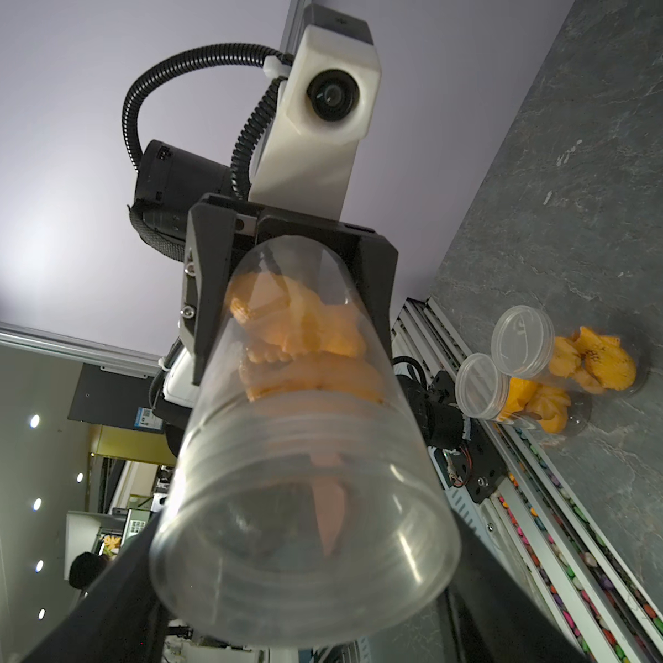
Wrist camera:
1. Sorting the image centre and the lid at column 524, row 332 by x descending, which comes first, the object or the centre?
the object
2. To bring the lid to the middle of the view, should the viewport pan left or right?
right
